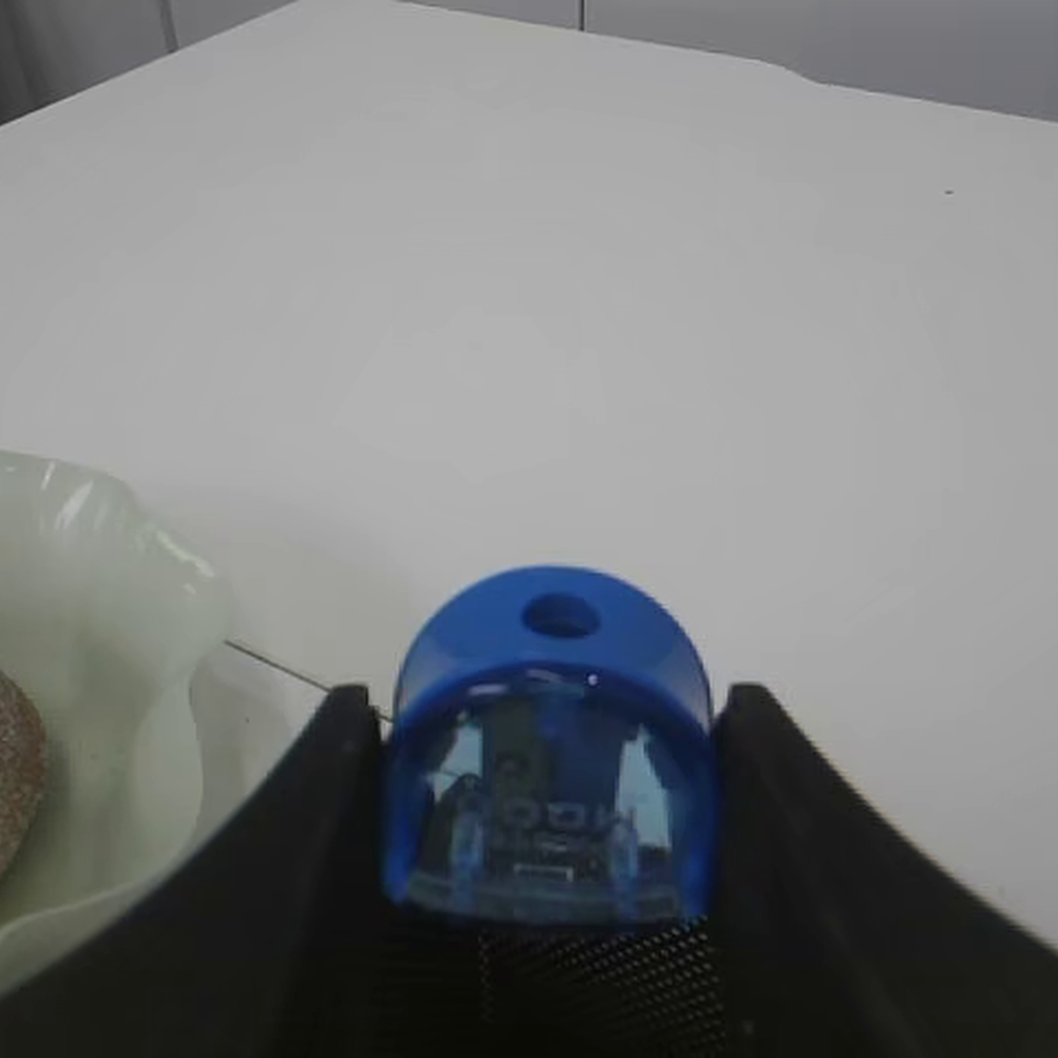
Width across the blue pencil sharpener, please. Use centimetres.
Something like 3.1 cm.
